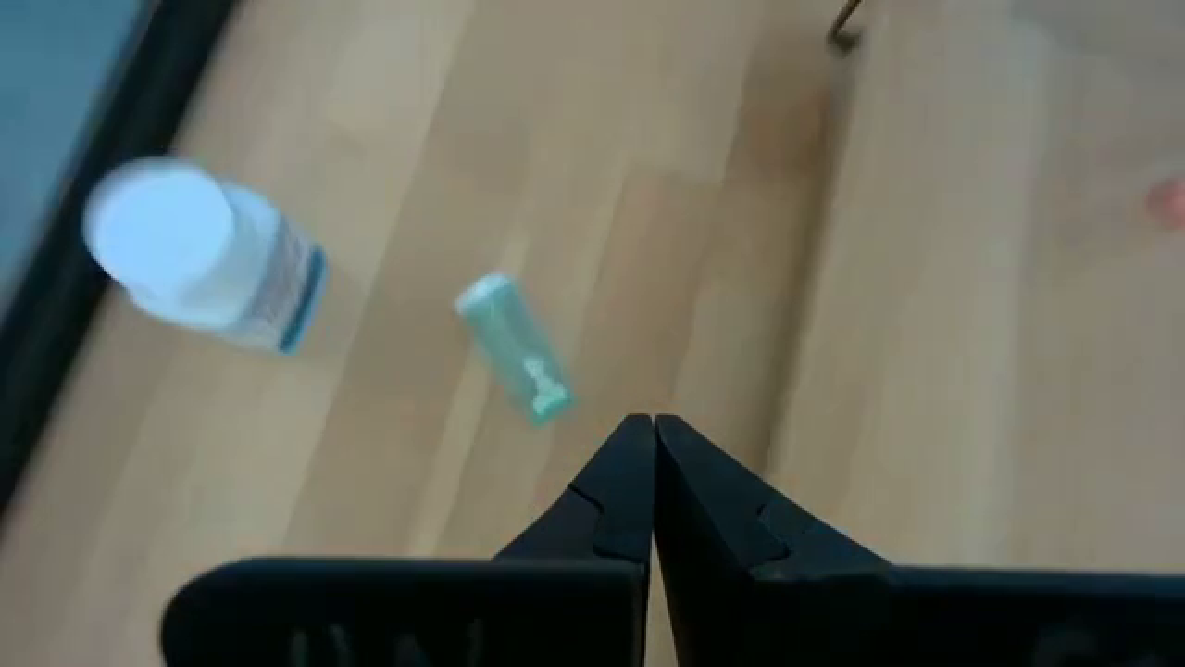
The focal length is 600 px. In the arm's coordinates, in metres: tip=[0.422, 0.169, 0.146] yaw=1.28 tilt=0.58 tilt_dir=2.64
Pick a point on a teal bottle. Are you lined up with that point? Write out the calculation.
Teal bottle: at (491, 306)
Spot straight below the gripper: (575, 461)
Error right in the picture ≈ -0.037 m
Error up in the picture ≈ 0.064 m
Picture right, in the arm's axes = (cos(yaw), sin(yaw)) = (cos(1.28), sin(1.28)) = (0.287, 0.958)
Picture up, in the arm's axes = (-sin(yaw), cos(yaw)) = (-0.958, 0.287)
Move = error right × picture right + error up × picture up = -0.037 × (0.287, 0.958) + 0.064 × (-0.958, 0.287) = (-0.072, -0.017) m
Target = tip + move = (0.422, 0.169) + (-0.072, -0.017) = (0.350, 0.152) m
Length of the move = √((-0.072)² + (-0.017)²) = 0.074 m
Lined up (within 0.02 m)? 0.074 ≥ 0.02, so no
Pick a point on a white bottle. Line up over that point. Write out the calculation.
White bottle: at (215, 267)
Spot straight below the gripper: (575, 461)
Error right in the picture ≈ -0.115 m
Error up in the picture ≈ 0.055 m
Picture right, in the arm's axes = (cos(yaw), sin(yaw)) = (cos(1.28), sin(1.28)) = (0.287, 0.958)
Picture up, in the arm's axes = (-sin(yaw), cos(yaw)) = (-0.958, 0.287)
Move = error right × picture right + error up × picture up = -0.115 × (0.287, 0.958) + 0.055 × (-0.958, 0.287) = (-0.086, -0.094) m
Target = tip + move = (0.422, 0.169) + (-0.086, -0.094) = (0.336, 0.075) m
Length of the move = √((-0.086)² + (-0.094)²) = 0.127 m
Already lined up (within 0.02 m)? 0.127 ≥ 0.02, so no
